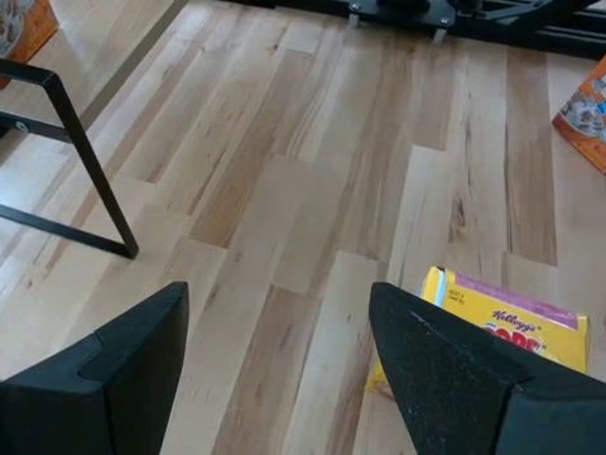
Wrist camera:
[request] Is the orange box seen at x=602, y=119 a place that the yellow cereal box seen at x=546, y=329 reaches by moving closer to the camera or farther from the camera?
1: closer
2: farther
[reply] 2
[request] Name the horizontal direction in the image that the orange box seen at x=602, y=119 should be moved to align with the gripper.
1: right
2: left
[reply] 2
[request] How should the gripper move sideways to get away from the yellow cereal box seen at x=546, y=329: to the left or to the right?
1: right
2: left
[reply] 2
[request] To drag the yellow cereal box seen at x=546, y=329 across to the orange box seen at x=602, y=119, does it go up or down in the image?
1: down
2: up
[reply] 2
